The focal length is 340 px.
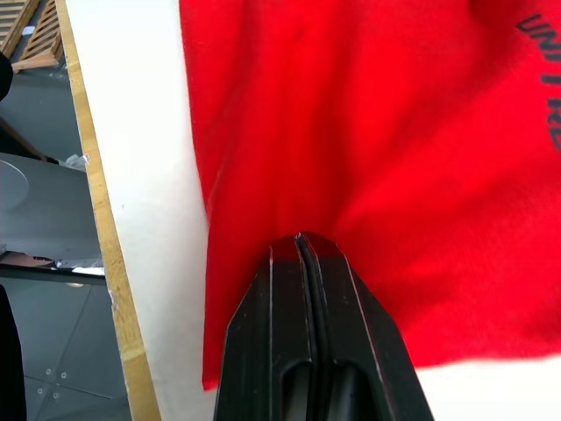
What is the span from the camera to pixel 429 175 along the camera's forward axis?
9.2cm

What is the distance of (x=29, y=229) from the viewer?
0.325 metres

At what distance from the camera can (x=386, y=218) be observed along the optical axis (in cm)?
9.0

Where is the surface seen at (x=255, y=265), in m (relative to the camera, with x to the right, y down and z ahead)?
(-0.007, 0.015, 0.090)

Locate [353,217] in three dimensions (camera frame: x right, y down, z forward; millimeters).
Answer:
(20, 3, 93)

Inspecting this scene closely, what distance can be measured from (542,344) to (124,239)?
0.380ft

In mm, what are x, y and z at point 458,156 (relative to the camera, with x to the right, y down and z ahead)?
(48, -14, 93)

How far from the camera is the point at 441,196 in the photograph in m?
0.091

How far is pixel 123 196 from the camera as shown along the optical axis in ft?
0.358

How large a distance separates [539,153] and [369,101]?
46 millimetres

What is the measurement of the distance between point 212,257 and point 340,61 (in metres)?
0.072

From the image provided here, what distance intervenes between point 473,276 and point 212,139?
0.084 meters

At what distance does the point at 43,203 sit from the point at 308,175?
13.07 inches

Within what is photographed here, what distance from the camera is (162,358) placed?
0.093m

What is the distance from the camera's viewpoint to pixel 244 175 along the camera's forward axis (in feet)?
0.318

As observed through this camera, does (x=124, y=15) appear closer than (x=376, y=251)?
No

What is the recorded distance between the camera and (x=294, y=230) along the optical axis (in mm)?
94

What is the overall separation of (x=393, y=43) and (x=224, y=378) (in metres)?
0.111

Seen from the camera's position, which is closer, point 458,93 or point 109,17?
point 458,93

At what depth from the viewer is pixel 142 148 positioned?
0.386ft

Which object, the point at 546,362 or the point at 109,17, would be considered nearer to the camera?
the point at 546,362
